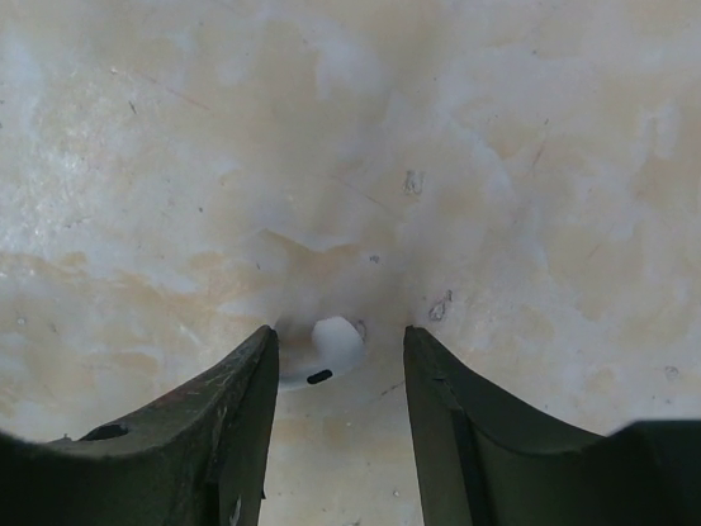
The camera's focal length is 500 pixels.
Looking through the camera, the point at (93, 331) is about 0.150 metres away.
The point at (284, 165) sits 0.143 metres from the camera.
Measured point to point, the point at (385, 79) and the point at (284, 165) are 0.037 metres apart.
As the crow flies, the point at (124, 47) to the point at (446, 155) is 0.094 metres.
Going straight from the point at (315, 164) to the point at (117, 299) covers 0.072 metres.
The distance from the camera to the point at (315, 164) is 0.143 metres.
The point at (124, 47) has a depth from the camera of 0.136 metres.
